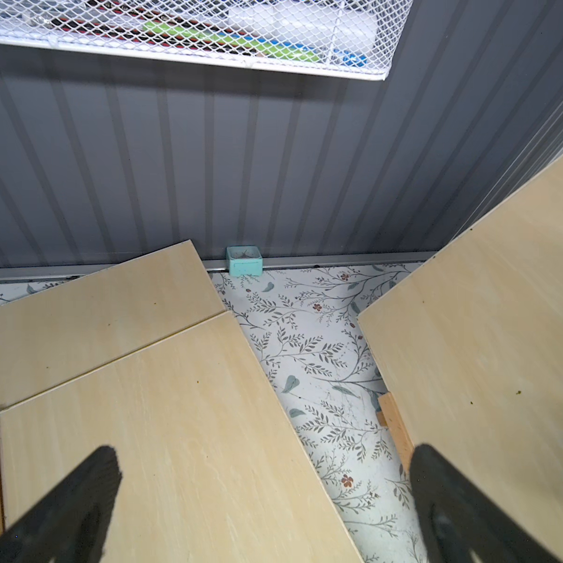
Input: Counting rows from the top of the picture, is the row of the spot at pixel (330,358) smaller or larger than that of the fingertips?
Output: Smaller.
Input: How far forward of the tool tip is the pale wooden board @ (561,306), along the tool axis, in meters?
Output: 0.191 m.
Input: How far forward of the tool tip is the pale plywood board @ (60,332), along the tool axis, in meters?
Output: 0.287 m.
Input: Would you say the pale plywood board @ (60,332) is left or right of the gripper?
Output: Left.
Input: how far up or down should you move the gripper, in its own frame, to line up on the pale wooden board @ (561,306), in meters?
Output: Down by 0.065 m.
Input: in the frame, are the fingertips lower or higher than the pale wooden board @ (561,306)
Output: Lower.
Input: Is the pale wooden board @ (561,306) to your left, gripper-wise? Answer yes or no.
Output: No.
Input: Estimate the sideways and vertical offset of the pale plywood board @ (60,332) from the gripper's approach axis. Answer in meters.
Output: Left by 0.270 m / down by 0.160 m.
